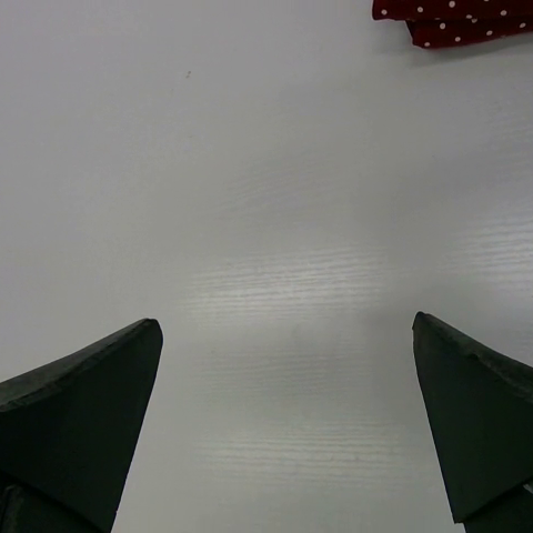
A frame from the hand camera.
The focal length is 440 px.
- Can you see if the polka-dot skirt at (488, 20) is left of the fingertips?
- No
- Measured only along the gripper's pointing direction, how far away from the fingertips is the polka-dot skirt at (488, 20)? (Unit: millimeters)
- 179 millimetres
